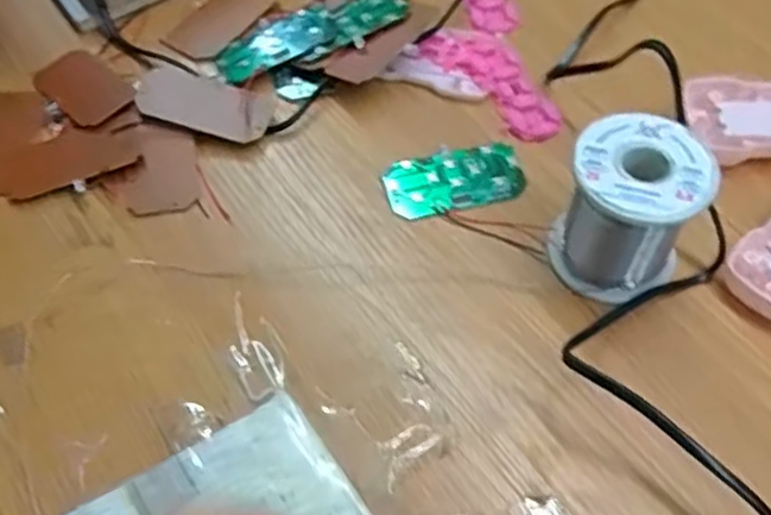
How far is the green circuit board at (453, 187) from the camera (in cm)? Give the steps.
Opposite edges: (384, 195), (520, 165)
True size ≈ 7.5 cm
Size in the image = √((520 − 384)² + (195 − 165)²) = 139 px
Focal length ≈ 760 px
Distance = focal length × true size ÷ size in the image = 760 × 7.5 ÷ 139 = 41.0 cm
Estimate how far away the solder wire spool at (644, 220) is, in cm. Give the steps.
Opposite edges: (661, 117), (608, 304)
True size ≈ 9.2 cm
Size in the image = √((661 − 608)² + (304 − 117)²) = 194 px
Distance = focal length × true size ÷ size in the image = 760 × 9.2 ÷ 194 = 36.0 cm
